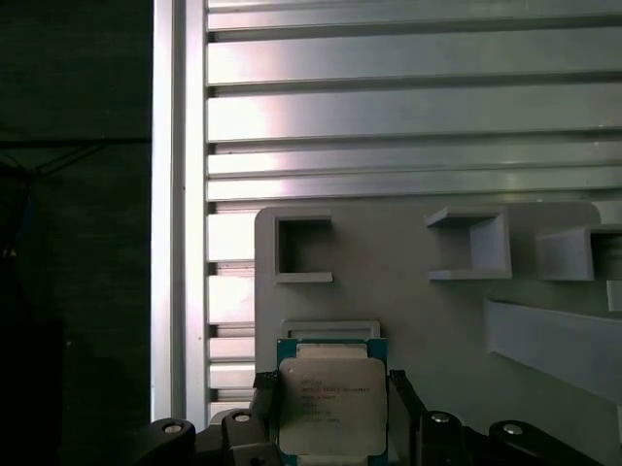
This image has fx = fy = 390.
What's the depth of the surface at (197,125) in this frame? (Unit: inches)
10in
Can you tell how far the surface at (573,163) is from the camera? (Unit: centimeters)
25cm
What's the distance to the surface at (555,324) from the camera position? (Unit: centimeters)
17cm
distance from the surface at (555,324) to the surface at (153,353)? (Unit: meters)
0.22m
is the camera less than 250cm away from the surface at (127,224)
yes
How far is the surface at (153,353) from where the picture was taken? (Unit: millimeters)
245mm
